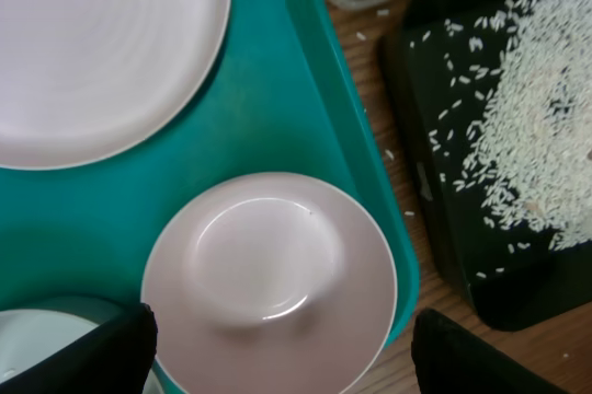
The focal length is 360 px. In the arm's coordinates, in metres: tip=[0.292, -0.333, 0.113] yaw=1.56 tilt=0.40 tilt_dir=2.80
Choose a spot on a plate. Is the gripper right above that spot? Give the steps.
Plate: pixel (55, 66)
Spot straight below the gripper: (257, 240)
Gap right in the image ≈ -0.106 m
Gap up in the image ≈ 0.094 m
Image right, in the arm's axes = (cos(yaw), sin(yaw)) = (cos(1.56), sin(1.56)) = (0.011, 1.000)
Image up, in the arm's axes = (-sin(yaw), cos(yaw)) = (-1.000, 0.011)
Move = gap right * image right + gap up * image up = -0.106 * (0.011, 1.000) + 0.094 * (-1.000, 0.011) = (-0.095, -0.105) m
Goal = tip + move = (0.292, -0.333) + (-0.095, -0.105) = (0.197, -0.438) m
Distance to move = sqrt((-0.095)^2 + (-0.105)^2) = 0.142 m
Lined up (within 0.02 m)? 0.142 >= 0.02, so no
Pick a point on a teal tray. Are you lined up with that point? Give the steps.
Teal tray: pixel (44, 229)
Spot straight below the gripper: (257, 240)
Gap right in the image ≈ -0.117 m
Gap up in the image ≈ 0.007 m
Image right, in the arm's axes = (cos(yaw), sin(yaw)) = (cos(1.56), sin(1.56)) = (0.011, 1.000)
Image up, in the arm's axes = (-sin(yaw), cos(yaw)) = (-1.000, 0.011)
Move = gap right * image right + gap up * image up = -0.117 * (0.011, 1.000) + 0.007 * (-1.000, 0.011) = (-0.008, -0.117) m
Goal = tip + move = (0.292, -0.333) + (-0.008, -0.117) = (0.284, -0.450) m
Distance to move = sqrt((-0.008)^2 + (-0.117)^2) = 0.117 m
Lined up (within 0.02 m)? 0.117 >= 0.02, so no
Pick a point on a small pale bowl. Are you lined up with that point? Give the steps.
Small pale bowl: pixel (268, 273)
Spot straight below the gripper: (257, 240)
Gap right in the image ≈ 0.007 m
Gap up in the image ≈ -0.020 m
Image right, in the arm's axes = (cos(yaw), sin(yaw)) = (cos(1.56), sin(1.56)) = (0.011, 1.000)
Image up, in the arm's axes = (-sin(yaw), cos(yaw)) = (-1.000, 0.011)
Move = gap right * image right + gap up * image up = 0.007 * (0.011, 1.000) + (-0.020) * (-1.000, 0.011) = (0.020, 0.007) m
Goal = tip + move = (0.292, -0.333) + (0.020, 0.007) = (0.312, -0.326) m
Distance to move = sqrt(0.020^2 + 0.007^2) = 0.021 m
Lined up (within 0.02 m)? 0.021 >= 0.02, so no
